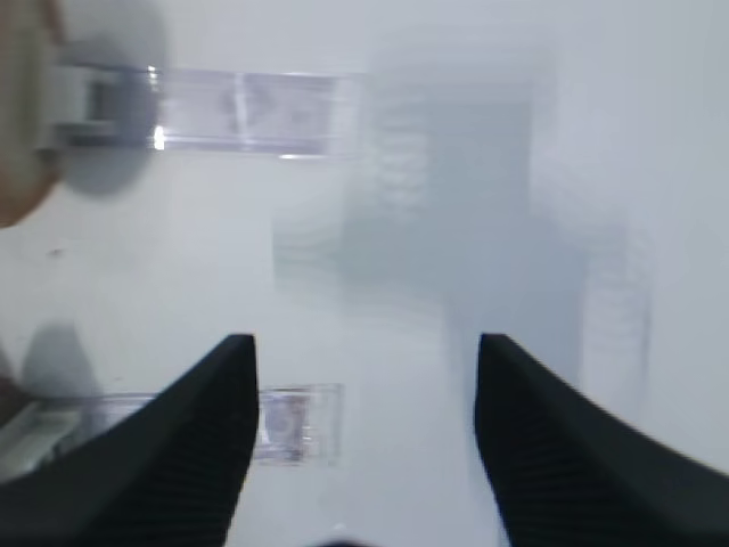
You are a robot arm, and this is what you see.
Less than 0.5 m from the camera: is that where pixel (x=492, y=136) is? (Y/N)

Y

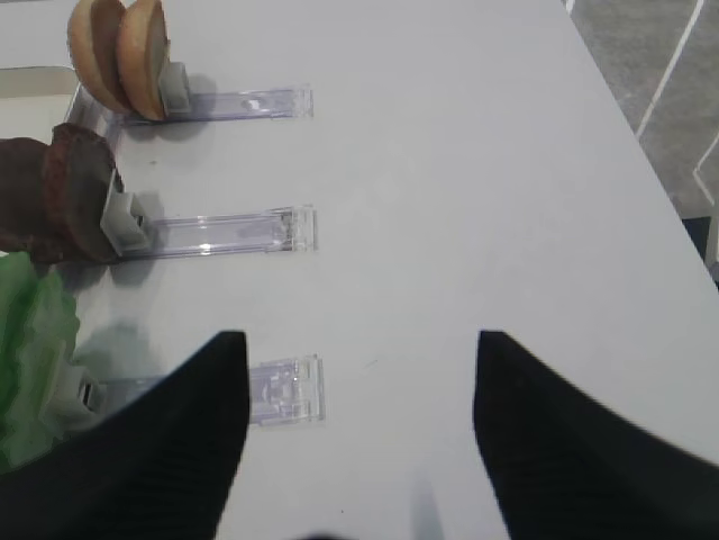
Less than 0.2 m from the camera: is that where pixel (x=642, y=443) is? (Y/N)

Y

